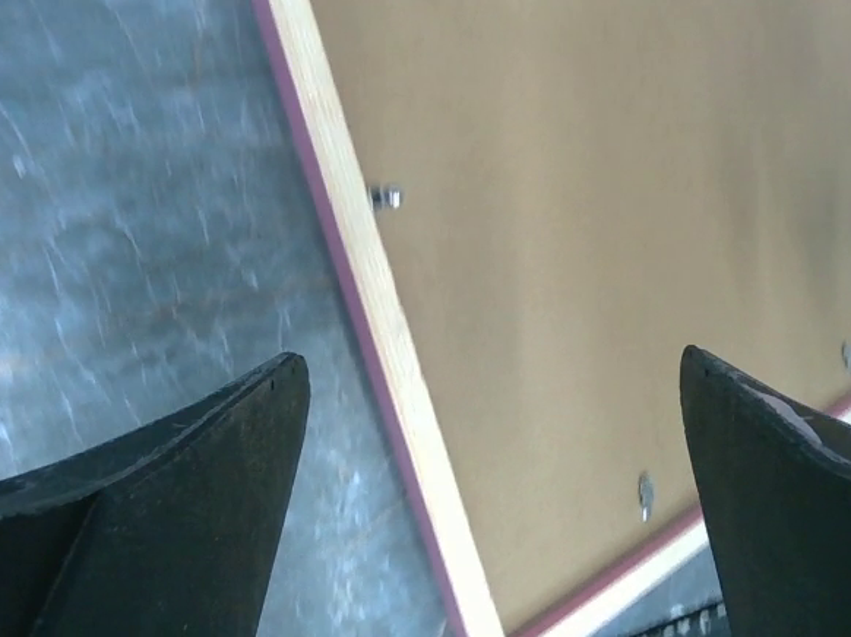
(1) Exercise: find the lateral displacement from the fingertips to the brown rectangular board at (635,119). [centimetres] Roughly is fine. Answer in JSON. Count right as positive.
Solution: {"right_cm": 7}
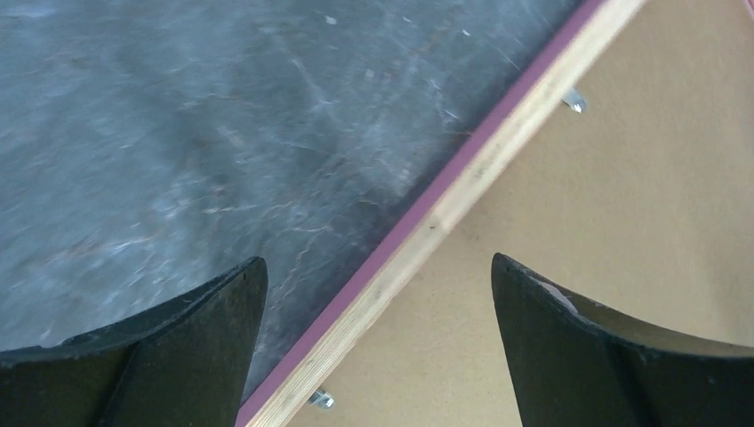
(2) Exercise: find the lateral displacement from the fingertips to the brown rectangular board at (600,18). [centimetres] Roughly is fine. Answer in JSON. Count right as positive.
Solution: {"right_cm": 10}
